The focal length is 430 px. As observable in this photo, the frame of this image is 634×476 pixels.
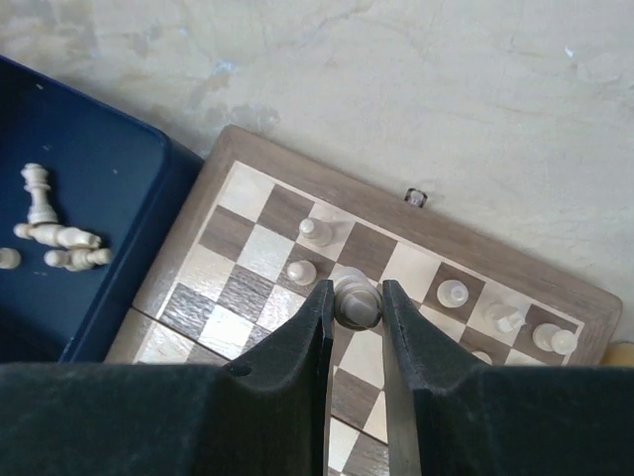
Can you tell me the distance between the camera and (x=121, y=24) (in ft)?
1.21

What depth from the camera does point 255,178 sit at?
0.989 feet

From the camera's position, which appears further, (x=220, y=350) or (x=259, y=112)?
(x=259, y=112)

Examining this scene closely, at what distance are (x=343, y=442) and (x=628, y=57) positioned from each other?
12.97 inches

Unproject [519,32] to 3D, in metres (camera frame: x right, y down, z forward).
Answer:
(0.148, -0.151, 0.302)

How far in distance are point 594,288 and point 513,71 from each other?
0.534ft

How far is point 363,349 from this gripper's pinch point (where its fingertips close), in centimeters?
13.5

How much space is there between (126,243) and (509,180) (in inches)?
10.14

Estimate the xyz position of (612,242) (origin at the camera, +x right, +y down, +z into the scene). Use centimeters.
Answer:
(20.0, 0.3, 27.0)

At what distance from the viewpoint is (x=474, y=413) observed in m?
0.04

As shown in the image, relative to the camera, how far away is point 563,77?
291mm

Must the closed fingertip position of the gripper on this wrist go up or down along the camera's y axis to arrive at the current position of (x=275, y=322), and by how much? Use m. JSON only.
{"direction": "down", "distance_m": 0.038}

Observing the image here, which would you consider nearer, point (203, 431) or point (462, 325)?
point (203, 431)

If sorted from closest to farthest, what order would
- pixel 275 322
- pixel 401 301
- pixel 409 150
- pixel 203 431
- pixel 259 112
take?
1. pixel 203 431
2. pixel 401 301
3. pixel 275 322
4. pixel 409 150
5. pixel 259 112

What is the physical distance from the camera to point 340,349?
27.5 centimetres

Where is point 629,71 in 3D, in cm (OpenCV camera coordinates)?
(22.1, -11.8, 28.2)

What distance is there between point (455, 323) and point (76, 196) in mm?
300

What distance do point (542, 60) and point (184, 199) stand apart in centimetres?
27.4

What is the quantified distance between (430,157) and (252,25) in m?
0.18

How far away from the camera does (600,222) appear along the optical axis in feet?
0.90

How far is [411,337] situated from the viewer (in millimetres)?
91

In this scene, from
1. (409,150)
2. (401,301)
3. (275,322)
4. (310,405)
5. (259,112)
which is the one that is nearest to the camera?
(310,405)

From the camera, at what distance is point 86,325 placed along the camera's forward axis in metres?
0.28

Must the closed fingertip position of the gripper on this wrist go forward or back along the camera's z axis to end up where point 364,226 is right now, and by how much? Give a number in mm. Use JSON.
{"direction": "forward", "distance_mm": 133}

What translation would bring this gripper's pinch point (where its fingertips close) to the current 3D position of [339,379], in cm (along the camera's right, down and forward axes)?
(0.0, 7.2, 12.3)

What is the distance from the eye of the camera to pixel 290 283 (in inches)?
11.31

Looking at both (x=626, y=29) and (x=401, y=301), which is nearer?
(x=401, y=301)
